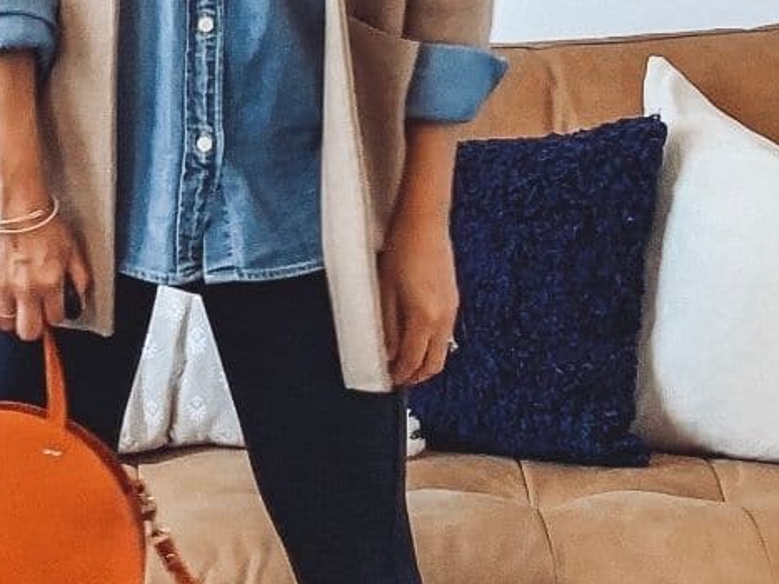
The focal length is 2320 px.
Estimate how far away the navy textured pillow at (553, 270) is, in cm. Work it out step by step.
Opposite edges: (542, 137), (542, 463)
Physical span ≈ 32.4 cm
Apparent span = 463 - 137 = 326 px
Depth = focal length × physical span / apparent span = 2320 × 32.4 / 326 = 230.6 cm
